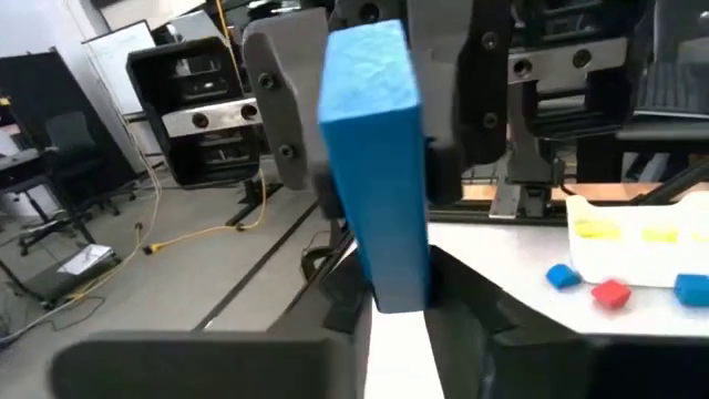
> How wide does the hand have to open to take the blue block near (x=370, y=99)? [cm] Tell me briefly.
The breadth of the blue block near (x=370, y=99) is about 1.4 cm.
